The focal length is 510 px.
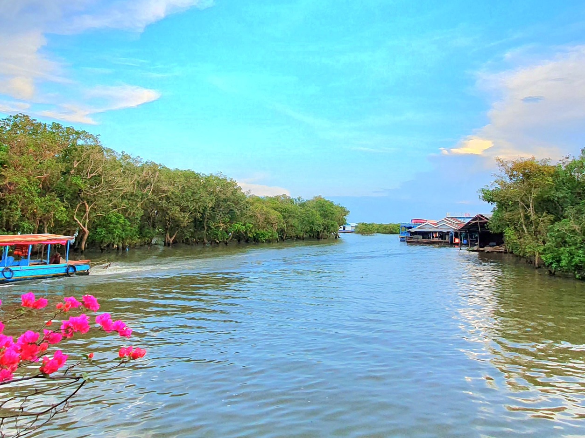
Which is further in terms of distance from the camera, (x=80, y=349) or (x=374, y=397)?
(x=80, y=349)

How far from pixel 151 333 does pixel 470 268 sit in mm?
25609

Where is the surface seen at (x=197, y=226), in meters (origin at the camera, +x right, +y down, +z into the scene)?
(-10.00, 0.43, 54.80)

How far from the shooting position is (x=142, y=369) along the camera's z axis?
849 cm

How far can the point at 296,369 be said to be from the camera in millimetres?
8555

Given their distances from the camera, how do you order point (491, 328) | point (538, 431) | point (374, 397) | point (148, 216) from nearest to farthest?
point (538, 431) < point (374, 397) < point (491, 328) < point (148, 216)

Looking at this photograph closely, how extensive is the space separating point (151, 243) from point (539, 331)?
42.7 meters

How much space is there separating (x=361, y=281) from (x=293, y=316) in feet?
34.4

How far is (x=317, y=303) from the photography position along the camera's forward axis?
1669 cm

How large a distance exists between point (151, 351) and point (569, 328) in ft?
32.2

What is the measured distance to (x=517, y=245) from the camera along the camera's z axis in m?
36.8

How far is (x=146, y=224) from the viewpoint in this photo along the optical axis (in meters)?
46.7

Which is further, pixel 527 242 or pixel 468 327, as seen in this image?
pixel 527 242

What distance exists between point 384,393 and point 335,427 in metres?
1.46

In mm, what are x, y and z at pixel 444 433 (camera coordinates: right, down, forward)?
(1697, 2333, 6015)

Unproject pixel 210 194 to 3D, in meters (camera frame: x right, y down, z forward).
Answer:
(-8.47, -2.94, 53.08)

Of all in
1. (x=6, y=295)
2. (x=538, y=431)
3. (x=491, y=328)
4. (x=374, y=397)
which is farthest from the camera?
(x=6, y=295)

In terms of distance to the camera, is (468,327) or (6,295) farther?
(6,295)

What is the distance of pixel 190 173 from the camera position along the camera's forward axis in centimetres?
5522

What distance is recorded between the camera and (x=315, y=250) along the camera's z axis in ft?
175

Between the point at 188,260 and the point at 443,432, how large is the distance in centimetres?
2870

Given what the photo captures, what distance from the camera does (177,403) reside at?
688 cm

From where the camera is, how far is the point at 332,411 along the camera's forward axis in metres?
6.63
